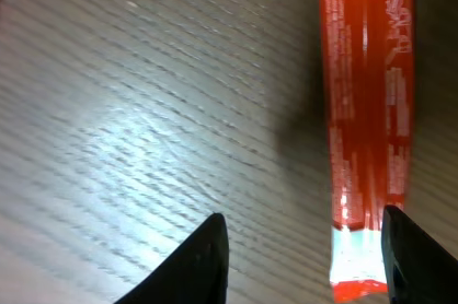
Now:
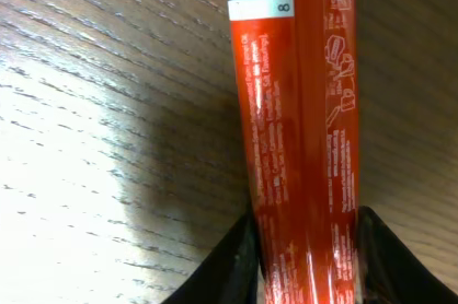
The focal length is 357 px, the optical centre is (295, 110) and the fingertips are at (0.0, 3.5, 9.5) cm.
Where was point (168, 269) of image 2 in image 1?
[261, 169]
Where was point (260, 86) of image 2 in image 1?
[336, 29]
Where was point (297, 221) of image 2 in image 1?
[359, 135]
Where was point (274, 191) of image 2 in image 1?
[343, 109]
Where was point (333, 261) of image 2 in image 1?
[388, 176]
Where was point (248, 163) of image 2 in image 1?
[325, 87]
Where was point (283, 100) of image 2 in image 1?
[353, 39]
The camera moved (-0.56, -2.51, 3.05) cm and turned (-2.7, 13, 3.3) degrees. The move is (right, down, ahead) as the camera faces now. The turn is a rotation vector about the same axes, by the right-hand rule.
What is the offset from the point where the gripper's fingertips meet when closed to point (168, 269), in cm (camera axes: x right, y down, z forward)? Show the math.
Same point in image 1: (261, 169)
Lens distortion: small
Corrected for the turn = (261, 169) rotated by (2.7, -13, -3.3) degrees = (180, 159)
Shift in y = 159 - 269 = -110 px
Pixels from centre = 159 - 110 = 49 px
Depth = (focal length * move down - pixels from centre * move ahead) / shift = (357 * (-2.51) - 49 * 3.05) / (-110) = (-896.07 - 149.45) / (-110) = -1045.52 / (-110) = 9.5 cm
Right of the camera = (x - centre x) * depth / focal length = (168 - 295) * 9.5 / 357 = -3.4 cm
Down from the camera = (y - centre y) * depth / focal length = (269 - 110) * 9.5 / 357 = 4.2 cm
Offset = (right, down, depth) - fingertips = (-3.4, 4.2, 9.5) - (0.0, 3.5, 9.5) = (-3.4, 0.7, 0.0) cm
Between the fingers? maybe
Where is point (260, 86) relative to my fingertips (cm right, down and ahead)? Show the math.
Same point in image 1: (336, 29)
Lens distortion: small
Corrected for the turn = (336, 29) rotated by (2.7, -13, -3.3) degrees = (249, 11)
Shift in y = 11 - 86 = -75 px
Pixels from centre = 11 - 110 = -99 px
Depth = (focal length * move down - pixels from centre * move ahead) / shift = (357 * (-2.51) - (-99) * 3.05) / (-75) = (-896.07 - (-301.95)) / (-75) = -594.12 / (-75) = 7.9 cm
Right of the camera = (x - centre x) * depth / focal length = (260 - 295) * 7.9 / 357 = -0.8 cm
Down from the camera = (y - centre y) * depth / focal length = (86 - 110) * 7.9 / 357 = -0.5 cm
Offset = (right, down, depth) - fingertips = (-0.8, -0.5, 7.9) - (0.0, 3.5, 9.5) = (-0.8, -4.0, -1.6) cm
Between the fingers? no
